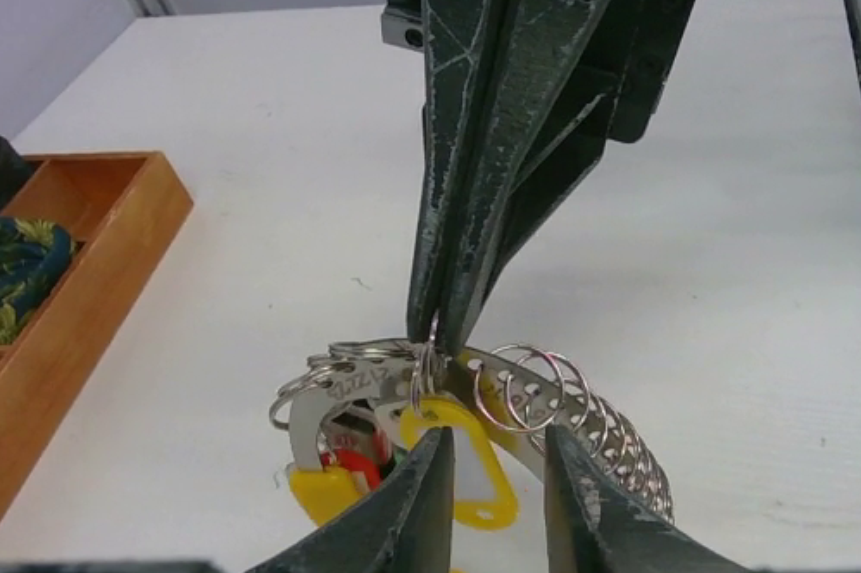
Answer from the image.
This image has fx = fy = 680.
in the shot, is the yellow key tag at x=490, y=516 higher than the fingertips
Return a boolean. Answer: False
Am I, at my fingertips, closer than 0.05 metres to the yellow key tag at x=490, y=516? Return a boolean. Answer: True
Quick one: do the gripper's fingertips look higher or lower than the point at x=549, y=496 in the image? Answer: Higher
